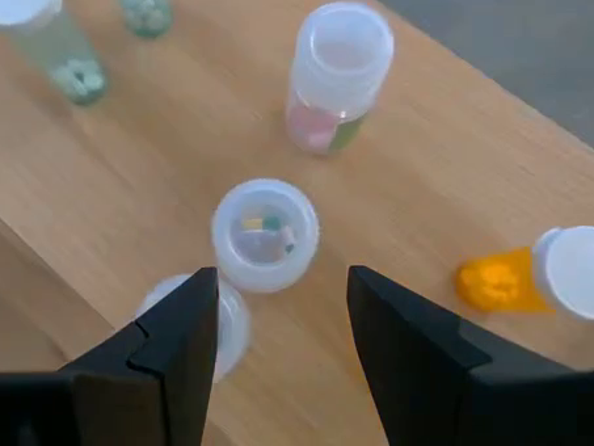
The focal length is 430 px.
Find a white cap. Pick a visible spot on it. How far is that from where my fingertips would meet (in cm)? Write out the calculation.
Where the fingertips would meet: at (291, 283), depth: about 10.9 cm
White cap: at (589, 277), depth: about 11.6 cm
Ahead = object depth - fingertip depth = 11.6 - 10.9 = 0.7 cm
Right of the fingertips: about 8.3 cm
Down from the fingertips: about 0.0 cm
Straight-line distance = sqrt(ahead^2 + right^2 + down^2) = sqrt(0.7^2 + 8.3^2 + 0.0^2) = 8.3 cm
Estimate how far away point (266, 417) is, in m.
0.167
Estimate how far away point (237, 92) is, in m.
0.197
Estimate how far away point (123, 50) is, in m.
0.203
